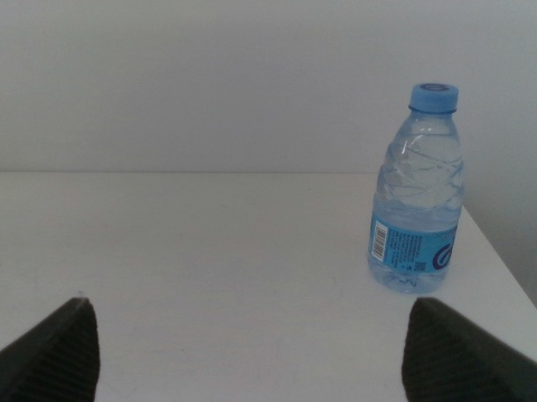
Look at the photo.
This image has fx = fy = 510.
1. 10 cm forward along the gripper axis — would that still leave it short of the blue cap?
yes
2. Looking at the image, how far left or right of the fingertips is the blue cap? No need to be exact.
14 cm to the right
3. In its own camera frame, must the tool tip rise or drop to point straight at the blue cap?
up
